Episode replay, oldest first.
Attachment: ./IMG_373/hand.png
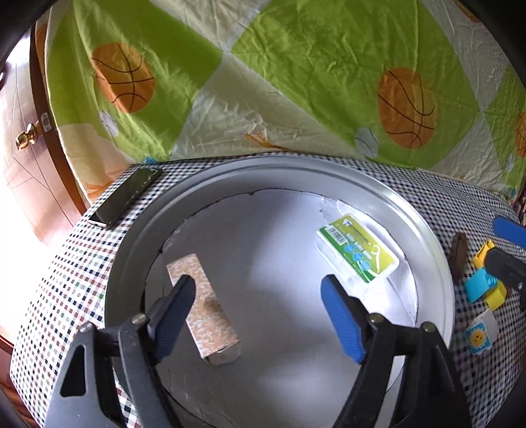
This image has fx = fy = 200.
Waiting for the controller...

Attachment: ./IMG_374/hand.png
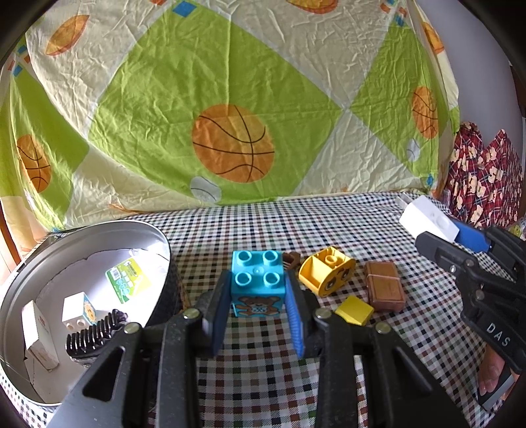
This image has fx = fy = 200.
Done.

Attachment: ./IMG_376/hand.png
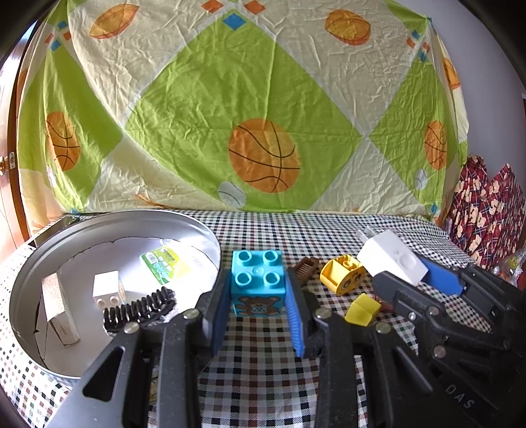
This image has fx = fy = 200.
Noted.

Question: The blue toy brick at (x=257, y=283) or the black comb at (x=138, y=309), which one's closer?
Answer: blue toy brick

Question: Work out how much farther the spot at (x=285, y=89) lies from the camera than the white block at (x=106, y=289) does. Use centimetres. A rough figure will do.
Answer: 18

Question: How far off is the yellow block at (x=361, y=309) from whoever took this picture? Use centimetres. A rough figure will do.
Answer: 18

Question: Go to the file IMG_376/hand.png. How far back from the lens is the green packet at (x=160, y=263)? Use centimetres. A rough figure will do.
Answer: 22

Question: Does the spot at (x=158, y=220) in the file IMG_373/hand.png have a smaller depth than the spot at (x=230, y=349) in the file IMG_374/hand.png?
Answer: Nope.

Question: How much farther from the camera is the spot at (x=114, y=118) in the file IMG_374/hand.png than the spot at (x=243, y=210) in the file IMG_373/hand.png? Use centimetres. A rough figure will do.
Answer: 4

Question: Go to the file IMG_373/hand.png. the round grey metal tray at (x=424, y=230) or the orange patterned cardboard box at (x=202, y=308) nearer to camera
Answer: orange patterned cardboard box

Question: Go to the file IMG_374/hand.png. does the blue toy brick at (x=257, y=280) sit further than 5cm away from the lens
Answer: Yep.

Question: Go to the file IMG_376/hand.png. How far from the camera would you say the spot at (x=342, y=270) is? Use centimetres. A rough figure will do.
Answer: 22

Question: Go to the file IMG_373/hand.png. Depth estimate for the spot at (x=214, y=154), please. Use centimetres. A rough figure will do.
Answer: 35

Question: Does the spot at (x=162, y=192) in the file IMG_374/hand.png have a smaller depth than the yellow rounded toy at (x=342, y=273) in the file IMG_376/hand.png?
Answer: Nope.

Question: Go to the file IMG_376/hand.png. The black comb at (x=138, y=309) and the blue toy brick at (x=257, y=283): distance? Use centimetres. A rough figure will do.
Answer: 11

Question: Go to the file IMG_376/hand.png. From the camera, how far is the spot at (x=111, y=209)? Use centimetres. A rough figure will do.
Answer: 39

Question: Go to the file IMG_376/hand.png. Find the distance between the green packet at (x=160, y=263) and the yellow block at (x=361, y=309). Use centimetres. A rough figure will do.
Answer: 23

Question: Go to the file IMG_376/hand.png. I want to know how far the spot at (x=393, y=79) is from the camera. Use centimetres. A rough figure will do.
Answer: 32

